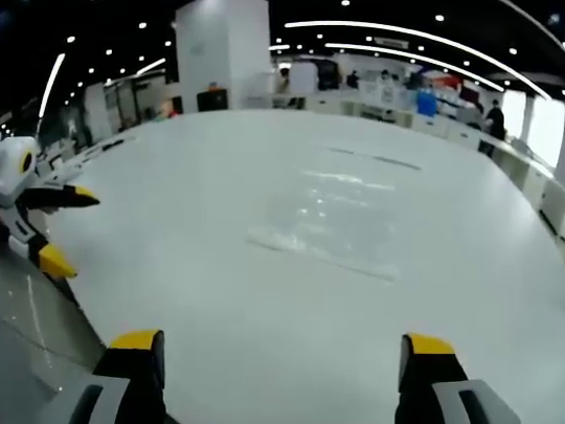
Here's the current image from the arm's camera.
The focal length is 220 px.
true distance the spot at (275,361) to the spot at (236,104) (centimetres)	272.5
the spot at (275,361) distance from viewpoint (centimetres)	13.8
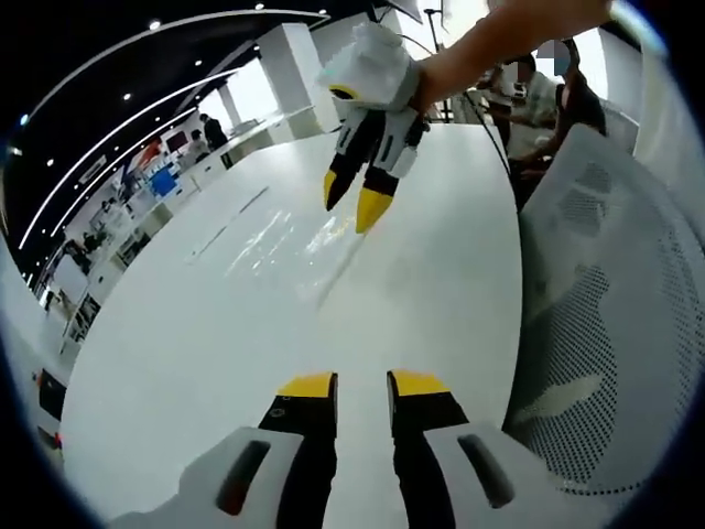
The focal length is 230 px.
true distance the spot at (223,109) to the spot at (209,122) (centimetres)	199.9
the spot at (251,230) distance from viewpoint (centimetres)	43.2
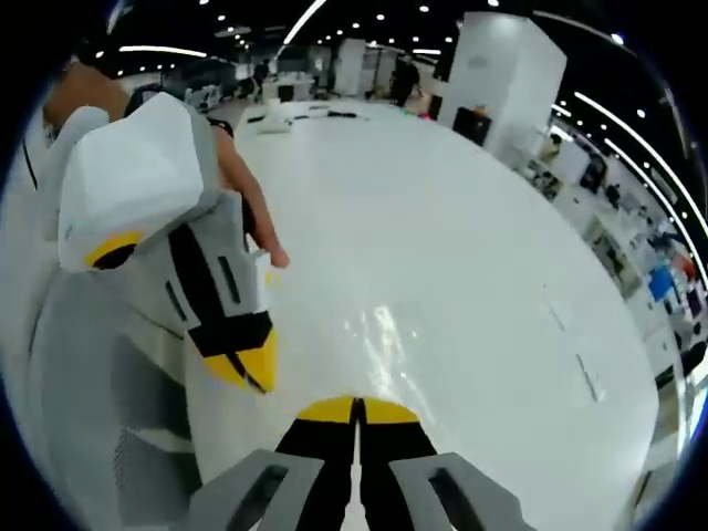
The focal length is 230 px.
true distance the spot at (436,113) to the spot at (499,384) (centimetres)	310.6
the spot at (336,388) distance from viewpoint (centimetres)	21.7
